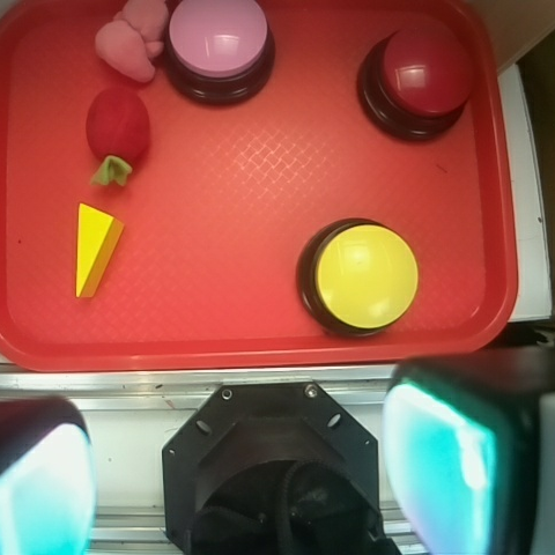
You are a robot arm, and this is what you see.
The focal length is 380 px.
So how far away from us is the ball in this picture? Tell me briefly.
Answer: Close to 24.6 cm.
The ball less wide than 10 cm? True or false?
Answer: true
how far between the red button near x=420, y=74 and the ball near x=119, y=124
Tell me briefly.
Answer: Approximately 21.3 cm.
